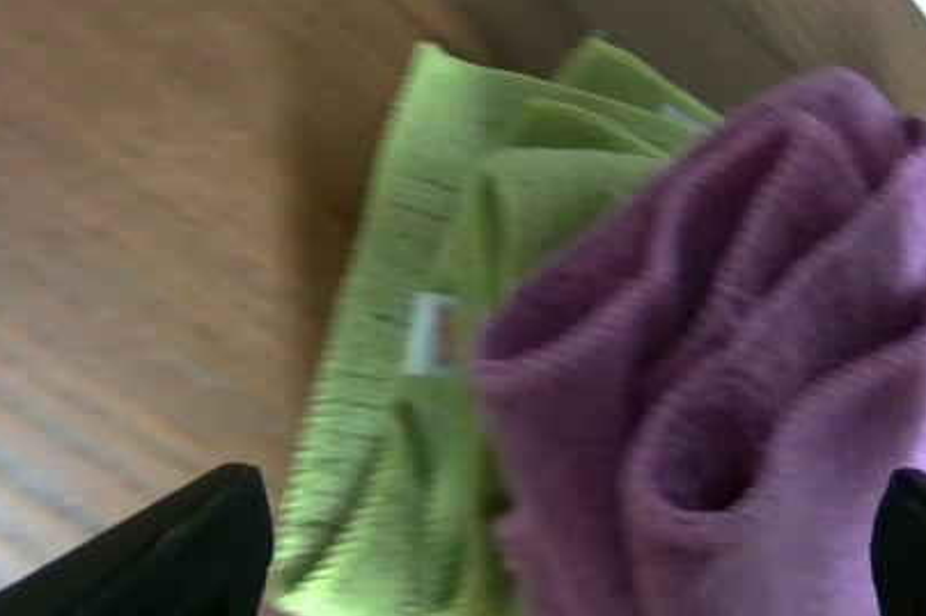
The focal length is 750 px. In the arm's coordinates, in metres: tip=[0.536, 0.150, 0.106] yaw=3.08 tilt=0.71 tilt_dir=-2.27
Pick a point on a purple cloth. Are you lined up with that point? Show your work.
Purple cloth: at (846, 310)
Where the gripper would land if lowered straight down: (382, 414)
Offset right in the image ~ 0.064 m
Offset up in the image ~ 0.025 m
Image right, in the arm's axes = (cos(yaw), sin(yaw)) = (cos(3.08), sin(3.08)) = (-0.998, 0.062)
Image up, in the arm's axes = (-sin(yaw), cos(yaw)) = (-0.062, -0.998)
Move = offset right * image right + offset up * image up = 0.064 * (-0.998, 0.062) + 0.025 * (-0.062, -0.998) = (-0.065, -0.021) m
New position = tip + move = (0.536, 0.150) + (-0.065, -0.021) = (0.471, 0.129) m
Distance to move = sqrt((-0.065)**2 + (-0.021)**2) = 0.068 m
Lined up (within 0.02 m)? 0.068 >= 0.02, so no
